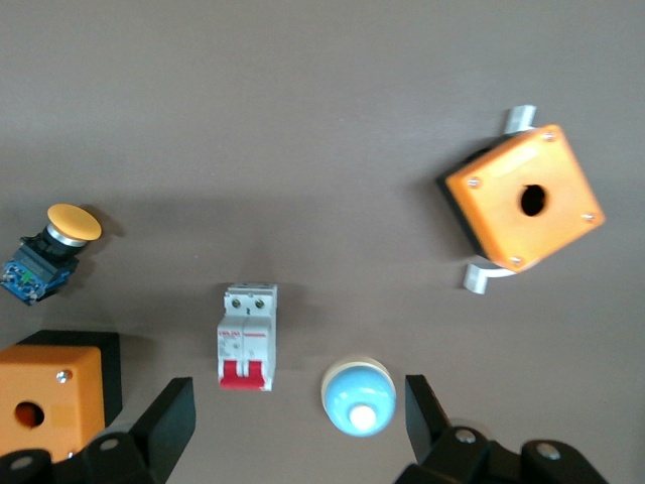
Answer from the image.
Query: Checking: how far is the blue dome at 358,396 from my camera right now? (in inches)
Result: It's about 12.2 inches away.
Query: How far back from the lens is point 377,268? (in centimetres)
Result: Around 33.2 centimetres.
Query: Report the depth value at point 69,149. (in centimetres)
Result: 31.1 centimetres from the camera.
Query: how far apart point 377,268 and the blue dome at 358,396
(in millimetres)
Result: Somewhere around 105 millimetres.
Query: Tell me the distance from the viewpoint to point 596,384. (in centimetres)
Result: About 35.6 centimetres from the camera.
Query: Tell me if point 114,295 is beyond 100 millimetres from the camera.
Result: yes
